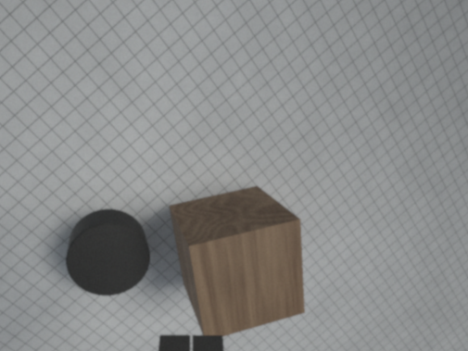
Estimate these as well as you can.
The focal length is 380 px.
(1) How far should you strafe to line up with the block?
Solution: Right 0.9 inches.
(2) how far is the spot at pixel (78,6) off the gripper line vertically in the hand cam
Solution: Up 3.9 inches.
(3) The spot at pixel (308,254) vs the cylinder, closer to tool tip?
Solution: The cylinder.
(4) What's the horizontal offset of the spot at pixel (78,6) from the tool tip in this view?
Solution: Left 2.2 inches.
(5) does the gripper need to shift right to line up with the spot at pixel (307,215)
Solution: Yes.
